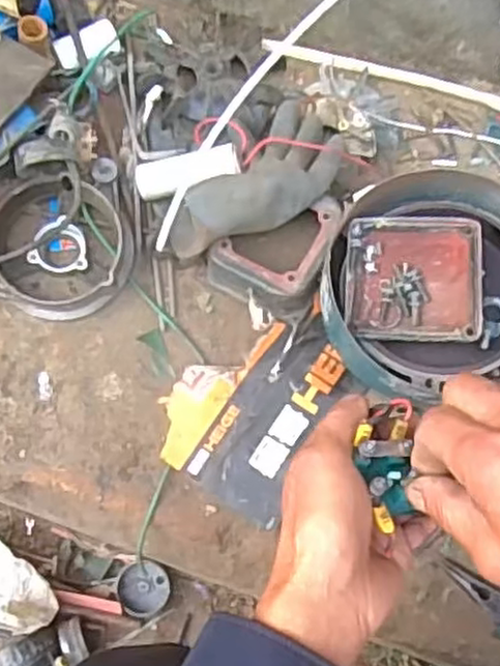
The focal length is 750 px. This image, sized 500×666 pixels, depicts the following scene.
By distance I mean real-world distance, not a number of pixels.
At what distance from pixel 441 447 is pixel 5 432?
459mm

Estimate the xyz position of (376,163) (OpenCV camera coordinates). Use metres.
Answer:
(0.126, -0.168, 0.755)

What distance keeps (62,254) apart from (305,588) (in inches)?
18.44

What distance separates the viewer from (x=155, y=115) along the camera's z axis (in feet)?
2.48

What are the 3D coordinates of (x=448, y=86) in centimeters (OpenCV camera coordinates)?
(20.8, -25.7, 79.7)

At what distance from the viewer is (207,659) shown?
1.137 feet

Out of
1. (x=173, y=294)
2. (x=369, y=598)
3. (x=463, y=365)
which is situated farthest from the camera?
(x=173, y=294)

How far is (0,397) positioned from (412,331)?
37.2cm

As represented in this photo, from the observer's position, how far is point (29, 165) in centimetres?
67.2

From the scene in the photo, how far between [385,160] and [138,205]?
252 millimetres

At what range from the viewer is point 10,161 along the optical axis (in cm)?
68.4

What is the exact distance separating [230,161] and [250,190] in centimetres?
5.6

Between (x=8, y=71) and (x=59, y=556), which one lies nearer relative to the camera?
(x=8, y=71)

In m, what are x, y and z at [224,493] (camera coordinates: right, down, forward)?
(-0.023, 0.143, 0.658)

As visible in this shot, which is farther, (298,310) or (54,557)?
(54,557)

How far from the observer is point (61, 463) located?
675mm

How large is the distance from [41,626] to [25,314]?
0.996ft

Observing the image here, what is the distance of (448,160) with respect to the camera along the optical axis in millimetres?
769

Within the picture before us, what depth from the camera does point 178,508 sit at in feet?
2.19

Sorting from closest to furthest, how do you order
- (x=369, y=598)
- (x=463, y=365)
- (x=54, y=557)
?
(x=369, y=598) → (x=463, y=365) → (x=54, y=557)

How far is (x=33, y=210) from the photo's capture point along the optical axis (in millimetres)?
734

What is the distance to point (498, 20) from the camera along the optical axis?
27.34 inches
